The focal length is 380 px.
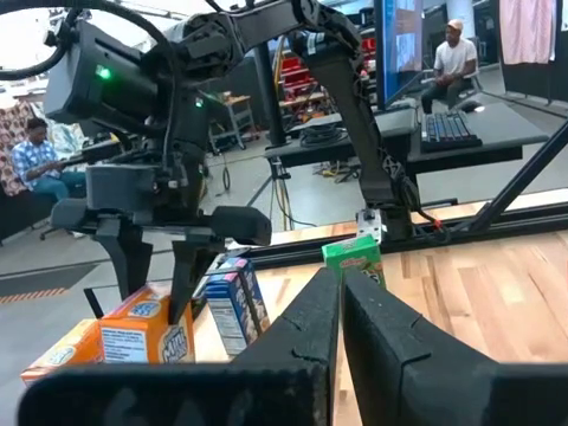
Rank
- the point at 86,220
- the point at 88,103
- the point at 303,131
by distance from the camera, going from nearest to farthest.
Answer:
the point at 88,103 < the point at 86,220 < the point at 303,131

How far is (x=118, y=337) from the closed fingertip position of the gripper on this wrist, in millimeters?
259

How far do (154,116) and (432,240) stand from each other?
54.1 cm

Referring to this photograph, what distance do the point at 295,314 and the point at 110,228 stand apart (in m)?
0.300

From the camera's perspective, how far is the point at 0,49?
15.891 feet

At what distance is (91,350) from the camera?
14.36 inches

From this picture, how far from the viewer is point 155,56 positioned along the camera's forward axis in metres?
0.335

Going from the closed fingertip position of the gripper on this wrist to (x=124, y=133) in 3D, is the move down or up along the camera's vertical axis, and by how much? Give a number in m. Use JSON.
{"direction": "up", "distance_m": 0.089}

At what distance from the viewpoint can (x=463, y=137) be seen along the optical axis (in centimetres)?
102.9

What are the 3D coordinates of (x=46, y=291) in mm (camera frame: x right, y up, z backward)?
(-1949, -649, -3227)

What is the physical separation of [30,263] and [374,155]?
14.539 feet

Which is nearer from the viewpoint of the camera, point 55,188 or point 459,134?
point 459,134

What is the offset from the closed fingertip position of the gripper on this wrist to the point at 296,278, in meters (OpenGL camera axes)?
(0.008, -0.103, -0.608)

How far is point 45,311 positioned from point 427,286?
308.7 cm

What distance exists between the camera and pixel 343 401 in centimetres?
42.8

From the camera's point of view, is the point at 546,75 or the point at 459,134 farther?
the point at 546,75

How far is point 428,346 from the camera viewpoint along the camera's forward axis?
6.2 centimetres

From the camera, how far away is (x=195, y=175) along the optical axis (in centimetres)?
34.5

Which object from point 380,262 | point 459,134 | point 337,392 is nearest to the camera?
point 337,392

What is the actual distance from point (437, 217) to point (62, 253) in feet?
13.915

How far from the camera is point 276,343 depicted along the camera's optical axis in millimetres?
64

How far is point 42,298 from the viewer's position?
3.129m

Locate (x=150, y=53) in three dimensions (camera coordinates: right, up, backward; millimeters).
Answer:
(-113, 136, -333)

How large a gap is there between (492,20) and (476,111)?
185.53 inches

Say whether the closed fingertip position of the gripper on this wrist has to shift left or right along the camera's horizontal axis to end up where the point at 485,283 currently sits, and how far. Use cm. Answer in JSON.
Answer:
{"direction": "right", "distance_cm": 28.8}

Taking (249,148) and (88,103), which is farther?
(249,148)

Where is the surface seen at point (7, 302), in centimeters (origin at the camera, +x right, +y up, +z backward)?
(-226.1, -73.4, -322.4)
